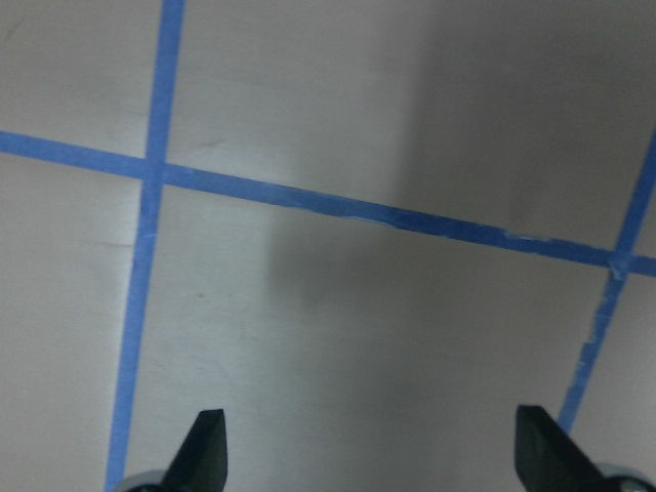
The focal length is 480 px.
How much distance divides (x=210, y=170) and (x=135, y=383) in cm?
12.2

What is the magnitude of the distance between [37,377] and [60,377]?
0.041ft

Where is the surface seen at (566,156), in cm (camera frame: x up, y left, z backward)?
(4.5, -11.5, -23.2)

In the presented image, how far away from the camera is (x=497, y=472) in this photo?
0.273 metres

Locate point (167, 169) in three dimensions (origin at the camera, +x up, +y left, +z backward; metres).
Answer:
(0.038, 0.078, -0.229)

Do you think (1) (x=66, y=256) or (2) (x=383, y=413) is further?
(2) (x=383, y=413)

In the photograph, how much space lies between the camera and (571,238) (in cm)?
24.1

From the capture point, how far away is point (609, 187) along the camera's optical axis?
236 mm

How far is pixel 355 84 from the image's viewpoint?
0.221 meters

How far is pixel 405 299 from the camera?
0.247 m

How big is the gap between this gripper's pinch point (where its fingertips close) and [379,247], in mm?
99

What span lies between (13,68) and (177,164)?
84mm

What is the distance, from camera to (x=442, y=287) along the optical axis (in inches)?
9.68

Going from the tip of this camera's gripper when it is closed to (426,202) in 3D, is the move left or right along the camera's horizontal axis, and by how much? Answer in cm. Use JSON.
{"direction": "right", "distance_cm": 3.5}

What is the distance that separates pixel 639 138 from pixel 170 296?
0.245 meters

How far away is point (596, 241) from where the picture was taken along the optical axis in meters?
0.242

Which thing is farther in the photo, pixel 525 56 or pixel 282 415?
pixel 282 415

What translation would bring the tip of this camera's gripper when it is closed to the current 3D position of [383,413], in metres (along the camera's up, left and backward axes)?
(-0.034, -0.017, -0.102)

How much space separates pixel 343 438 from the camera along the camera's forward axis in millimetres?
265

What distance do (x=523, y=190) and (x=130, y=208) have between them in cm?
19.3

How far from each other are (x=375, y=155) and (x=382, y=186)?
1.5 centimetres

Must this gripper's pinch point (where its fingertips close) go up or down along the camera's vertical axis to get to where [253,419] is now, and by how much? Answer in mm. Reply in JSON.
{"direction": "down", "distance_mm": 37}

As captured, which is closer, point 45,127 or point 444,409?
point 45,127

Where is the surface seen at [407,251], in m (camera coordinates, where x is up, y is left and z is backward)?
(-0.002, -0.039, -0.241)

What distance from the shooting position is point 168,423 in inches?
10.26
